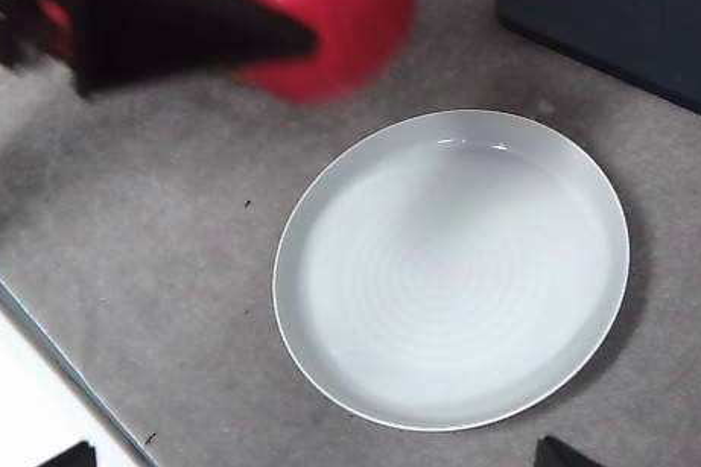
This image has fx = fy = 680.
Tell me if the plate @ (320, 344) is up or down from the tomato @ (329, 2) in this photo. Down.
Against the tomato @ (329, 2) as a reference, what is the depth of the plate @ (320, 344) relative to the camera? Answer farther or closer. Farther.
